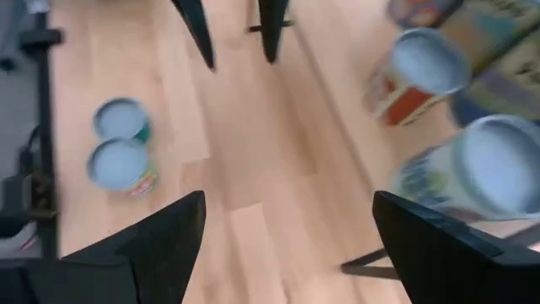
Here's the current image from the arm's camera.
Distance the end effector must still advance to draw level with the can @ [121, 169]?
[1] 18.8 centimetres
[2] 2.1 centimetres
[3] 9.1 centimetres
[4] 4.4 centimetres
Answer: 1
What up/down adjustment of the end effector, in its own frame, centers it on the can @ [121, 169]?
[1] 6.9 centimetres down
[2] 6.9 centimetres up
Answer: 1
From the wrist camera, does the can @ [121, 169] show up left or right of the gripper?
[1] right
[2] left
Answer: 2
